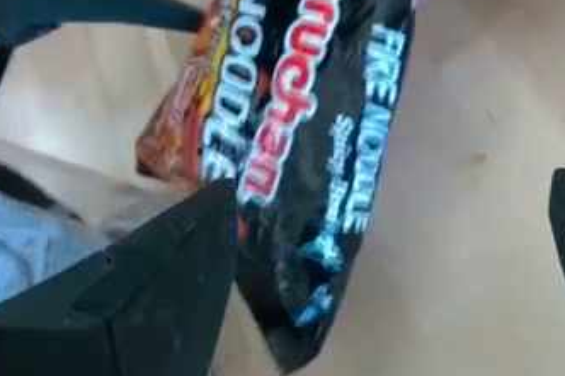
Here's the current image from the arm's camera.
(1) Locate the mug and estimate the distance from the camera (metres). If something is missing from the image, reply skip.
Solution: skip
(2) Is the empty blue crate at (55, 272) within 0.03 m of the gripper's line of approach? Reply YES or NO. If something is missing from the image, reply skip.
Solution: skip
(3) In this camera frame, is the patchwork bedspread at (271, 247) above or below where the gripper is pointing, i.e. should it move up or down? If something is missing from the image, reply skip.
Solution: skip
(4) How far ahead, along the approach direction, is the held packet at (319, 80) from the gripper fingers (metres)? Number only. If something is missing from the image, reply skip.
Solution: 0.045
